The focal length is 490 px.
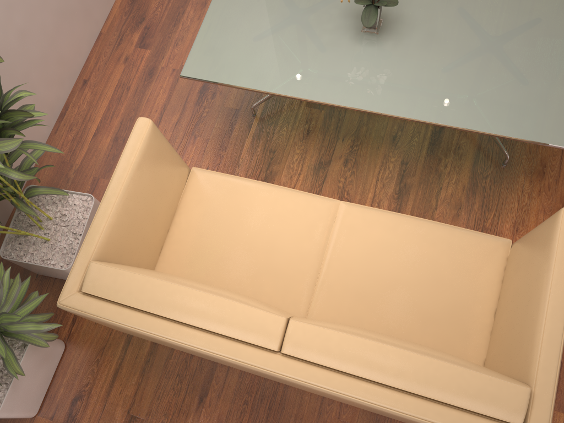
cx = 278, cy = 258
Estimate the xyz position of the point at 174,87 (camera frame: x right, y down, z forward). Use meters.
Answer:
(-0.66, -1.08, 3.08)

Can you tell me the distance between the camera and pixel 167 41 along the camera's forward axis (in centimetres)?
320

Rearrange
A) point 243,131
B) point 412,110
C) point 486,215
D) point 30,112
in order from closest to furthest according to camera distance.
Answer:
1. point 30,112
2. point 412,110
3. point 486,215
4. point 243,131

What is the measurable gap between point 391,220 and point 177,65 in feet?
6.05

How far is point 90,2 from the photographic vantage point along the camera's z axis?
3.15m

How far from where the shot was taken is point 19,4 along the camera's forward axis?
2.64 metres

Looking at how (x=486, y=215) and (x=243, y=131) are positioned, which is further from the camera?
(x=243, y=131)

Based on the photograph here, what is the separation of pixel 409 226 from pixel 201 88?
5.49 feet

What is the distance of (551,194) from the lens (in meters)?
2.54

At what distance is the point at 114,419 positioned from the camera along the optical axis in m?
2.49

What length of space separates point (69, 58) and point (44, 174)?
30.3 inches

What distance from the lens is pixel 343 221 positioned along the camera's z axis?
2214mm

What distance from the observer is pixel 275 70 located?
2335 mm

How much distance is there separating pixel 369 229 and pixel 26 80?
2170 mm

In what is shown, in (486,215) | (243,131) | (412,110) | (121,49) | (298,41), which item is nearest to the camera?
(412,110)

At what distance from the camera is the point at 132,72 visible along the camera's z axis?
316cm

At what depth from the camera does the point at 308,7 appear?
95.5 inches

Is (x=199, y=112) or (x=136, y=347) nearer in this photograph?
(x=136, y=347)

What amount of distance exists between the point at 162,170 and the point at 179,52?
1.36 m

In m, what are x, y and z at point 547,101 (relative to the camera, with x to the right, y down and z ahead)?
(1.16, -0.68, 2.10)

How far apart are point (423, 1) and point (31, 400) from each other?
2772mm

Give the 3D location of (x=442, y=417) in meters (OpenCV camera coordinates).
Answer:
(0.52, 0.51, 1.55)

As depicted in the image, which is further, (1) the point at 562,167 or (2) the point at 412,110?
(1) the point at 562,167
